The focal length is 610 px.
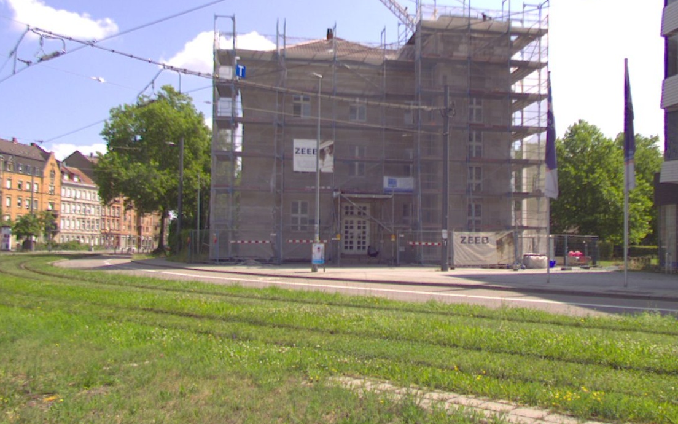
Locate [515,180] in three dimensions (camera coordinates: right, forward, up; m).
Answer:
(10.88, 37.34, 1.87)

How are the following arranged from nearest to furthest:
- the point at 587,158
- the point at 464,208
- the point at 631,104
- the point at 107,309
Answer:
the point at 107,309 → the point at 631,104 → the point at 464,208 → the point at 587,158

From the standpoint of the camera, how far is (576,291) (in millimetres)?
17404

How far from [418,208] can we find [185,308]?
82.4ft

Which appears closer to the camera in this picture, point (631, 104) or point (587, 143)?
point (631, 104)

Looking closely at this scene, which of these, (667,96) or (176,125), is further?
(176,125)

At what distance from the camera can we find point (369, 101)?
39.2 meters

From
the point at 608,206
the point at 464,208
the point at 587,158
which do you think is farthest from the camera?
the point at 587,158

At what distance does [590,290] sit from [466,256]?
14.7 meters

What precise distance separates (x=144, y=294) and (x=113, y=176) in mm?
43753

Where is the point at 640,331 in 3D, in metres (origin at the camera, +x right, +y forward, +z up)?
(5.03, 10.00, -1.93)

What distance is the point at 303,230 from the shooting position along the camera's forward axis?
38.6m

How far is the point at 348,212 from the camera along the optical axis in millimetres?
39114

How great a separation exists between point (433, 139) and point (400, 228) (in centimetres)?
620

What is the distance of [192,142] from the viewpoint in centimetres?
6437

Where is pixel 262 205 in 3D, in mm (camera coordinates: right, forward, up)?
(-4703, 38089, 377)

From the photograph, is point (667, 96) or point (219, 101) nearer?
point (667, 96)

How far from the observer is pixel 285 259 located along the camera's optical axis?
38080 millimetres

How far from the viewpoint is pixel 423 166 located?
129 ft

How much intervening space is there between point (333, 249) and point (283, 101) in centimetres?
953

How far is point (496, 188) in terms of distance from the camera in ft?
127

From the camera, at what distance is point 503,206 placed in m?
38.7

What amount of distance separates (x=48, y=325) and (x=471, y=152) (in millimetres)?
32084
